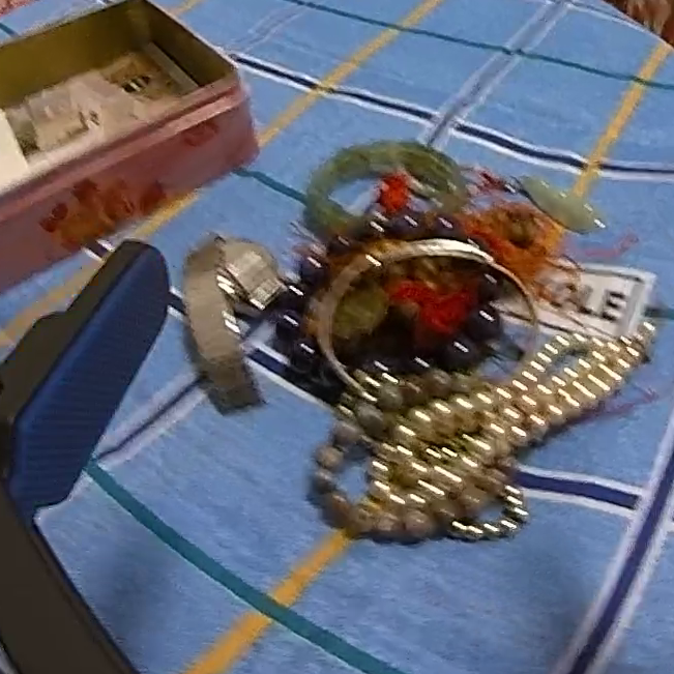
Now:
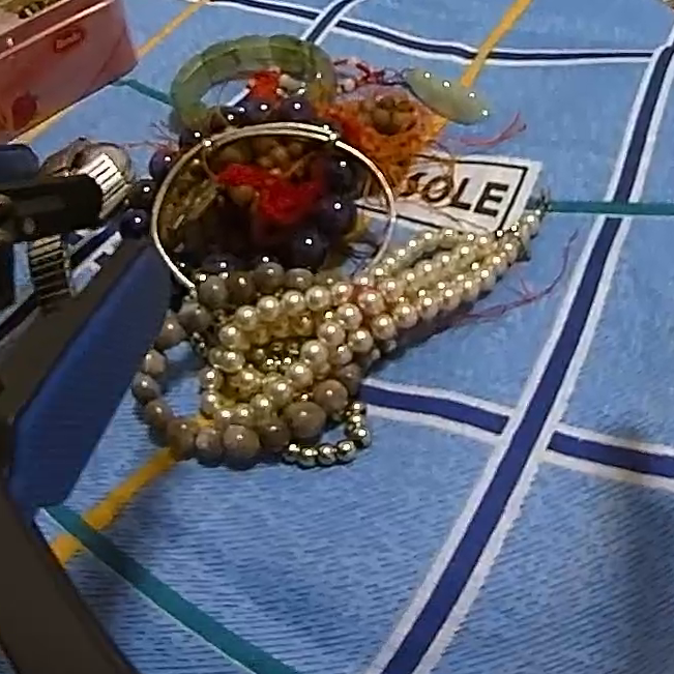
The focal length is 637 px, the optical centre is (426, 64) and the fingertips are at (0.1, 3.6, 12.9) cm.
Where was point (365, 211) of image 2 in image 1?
[505, 317]
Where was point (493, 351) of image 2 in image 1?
[624, 441]
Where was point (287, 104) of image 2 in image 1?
[435, 219]
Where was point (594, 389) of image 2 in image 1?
out of view
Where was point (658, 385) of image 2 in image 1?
out of view
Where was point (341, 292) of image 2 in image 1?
[501, 396]
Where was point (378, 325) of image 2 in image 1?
[535, 423]
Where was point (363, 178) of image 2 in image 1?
[507, 290]
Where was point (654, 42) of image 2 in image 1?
out of view
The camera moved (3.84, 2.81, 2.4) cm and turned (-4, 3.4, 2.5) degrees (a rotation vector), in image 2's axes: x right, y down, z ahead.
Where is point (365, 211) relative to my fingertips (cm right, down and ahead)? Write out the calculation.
Same point in image 1: (505, 317)
Lens distortion: too large to triangulate
Depth by eye ≈ 20.5 cm
Right of the camera ≈ -2.0 cm
Down from the camera ≈ 4.9 cm
Offset = (right, down, depth) - fingertips = (-2.0, 4.9, 20.5) - (0.1, 3.6, 12.9) = (-2.1, 1.3, 7.6) cm
Is that point where the fingertips would close? no
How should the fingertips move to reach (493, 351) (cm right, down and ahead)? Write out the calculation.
Same point in image 1: (624, 441)
Lens distortion: too large to triangulate
Depth by eye ≈ 15.0 cm
Right of the camera ≈ 1.7 cm
Down from the camera ≈ 7.3 cm
Offset = (right, down, depth) - fingertips = (1.7, 7.3, 15.0) - (0.1, 3.6, 12.9) = (1.6, 3.7, 2.1) cm
Is that point where the fingertips would close? no
